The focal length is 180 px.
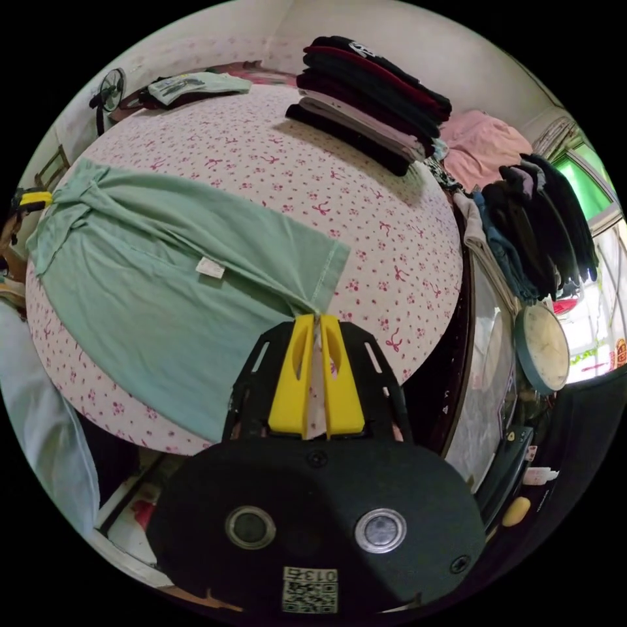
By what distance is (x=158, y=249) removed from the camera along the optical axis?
0.16 m

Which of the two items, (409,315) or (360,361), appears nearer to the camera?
(360,361)

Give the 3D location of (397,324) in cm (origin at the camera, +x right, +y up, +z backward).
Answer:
(11.4, -0.8, -23.8)

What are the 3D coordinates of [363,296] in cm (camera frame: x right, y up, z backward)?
(6.3, 3.0, -23.0)

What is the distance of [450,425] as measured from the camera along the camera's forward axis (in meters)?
0.22

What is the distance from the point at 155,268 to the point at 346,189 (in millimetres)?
316

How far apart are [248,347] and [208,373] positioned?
0.05 metres

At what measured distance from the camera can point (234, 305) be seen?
0.566 ft

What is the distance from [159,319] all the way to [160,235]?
103mm

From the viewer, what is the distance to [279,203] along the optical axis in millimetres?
225

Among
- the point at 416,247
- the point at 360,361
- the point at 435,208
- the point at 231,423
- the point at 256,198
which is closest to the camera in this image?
the point at 231,423

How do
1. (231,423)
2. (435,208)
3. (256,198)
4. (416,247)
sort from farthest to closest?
(435,208)
(416,247)
(256,198)
(231,423)

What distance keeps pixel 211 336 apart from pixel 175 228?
0.14m

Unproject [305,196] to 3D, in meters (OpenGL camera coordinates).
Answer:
(-0.013, 0.186, -0.242)

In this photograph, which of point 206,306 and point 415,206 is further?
point 415,206

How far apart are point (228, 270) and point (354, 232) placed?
185 mm

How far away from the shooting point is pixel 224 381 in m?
0.15

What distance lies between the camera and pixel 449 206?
0.44m

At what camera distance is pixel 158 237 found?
159 millimetres

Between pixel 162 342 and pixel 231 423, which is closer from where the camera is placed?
pixel 231 423

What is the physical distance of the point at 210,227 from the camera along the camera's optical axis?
0.18 m

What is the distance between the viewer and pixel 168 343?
0.472ft

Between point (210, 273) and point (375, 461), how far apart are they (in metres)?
0.20
